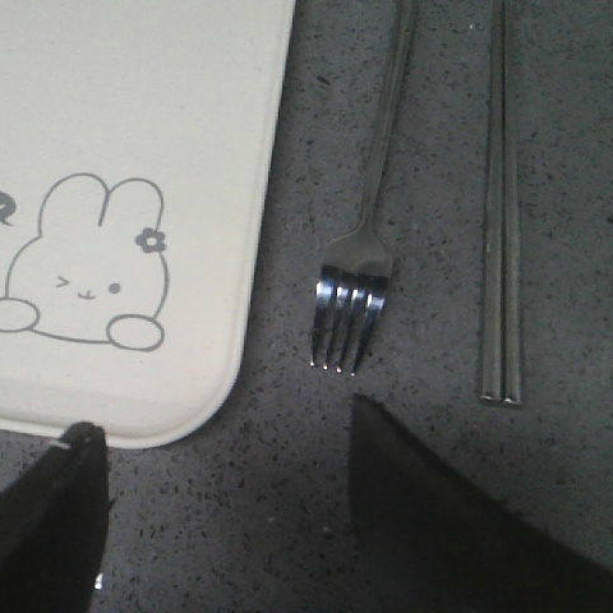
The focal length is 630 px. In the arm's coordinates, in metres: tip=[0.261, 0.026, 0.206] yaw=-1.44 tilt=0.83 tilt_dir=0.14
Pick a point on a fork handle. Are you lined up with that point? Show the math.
Fork handle: at (386, 115)
Where the gripper would land if it went straight down: (238, 527)
Error right in the image ≈ 0.066 m
Error up in the image ≈ 0.160 m
Image right, in the arm's axes = (cos(yaw), sin(yaw)) = (cos(-1.44), sin(-1.44)) = (0.130, -0.991)
Image up, in the arm's axes = (-sin(yaw), cos(yaw)) = (0.991, 0.130)
Move = error right × image right + error up × image up = 0.066 × (0.130, -0.991) + 0.160 × (0.991, 0.130) = (0.167, -0.045) m
Goal = tip + move = (0.261, 0.026) + (0.167, -0.045) = (0.428, -0.019) m
Distance to move = √(0.167² + (-0.045)²) = 0.173 m
Lined up (within 0.02 m)? 0.173 ≥ 0.02, so no
